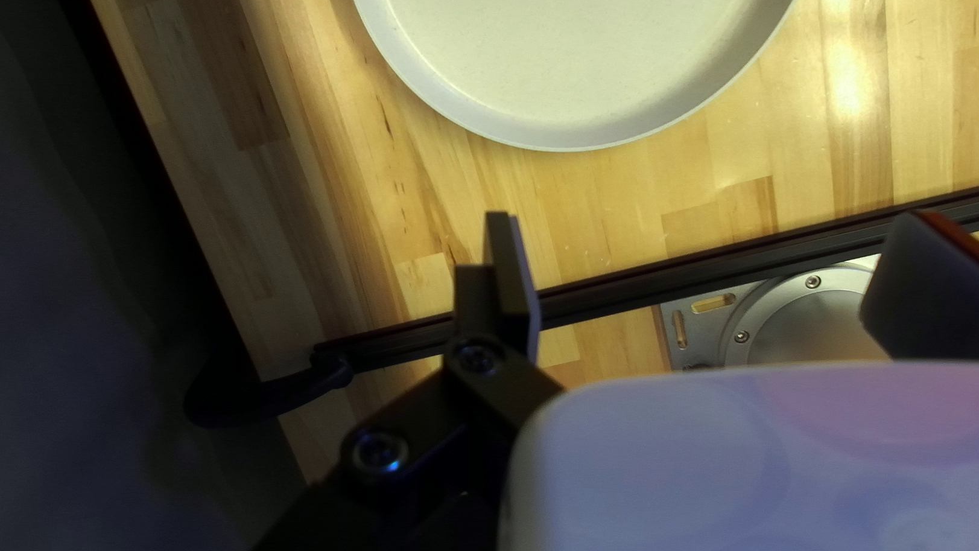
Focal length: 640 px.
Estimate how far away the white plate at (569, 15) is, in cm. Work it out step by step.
Actual size ≈ 22.5 cm
Edges: (365, 25), (778, 25)
Size in pixels = 778 - 365 = 413 px
Depth = focal length × actual size / size in pixels = 640 × 22.5 / 413 = 34.9 cm
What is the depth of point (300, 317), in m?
0.44
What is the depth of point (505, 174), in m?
0.40
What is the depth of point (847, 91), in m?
0.38
